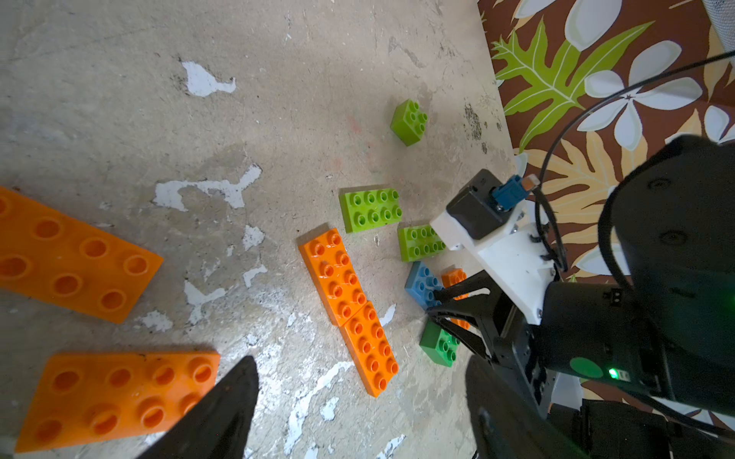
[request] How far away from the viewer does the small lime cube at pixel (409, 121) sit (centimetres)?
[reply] 26.7
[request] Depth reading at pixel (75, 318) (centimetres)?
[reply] 11.5
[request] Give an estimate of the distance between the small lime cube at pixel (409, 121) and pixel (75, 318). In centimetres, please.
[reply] 27.2
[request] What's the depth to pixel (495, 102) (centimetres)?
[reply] 50.0
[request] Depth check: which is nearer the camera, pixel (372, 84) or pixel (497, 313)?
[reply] pixel (497, 313)
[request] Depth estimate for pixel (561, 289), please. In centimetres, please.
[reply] 17.2
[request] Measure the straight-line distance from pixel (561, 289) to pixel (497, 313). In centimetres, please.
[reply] 4.3
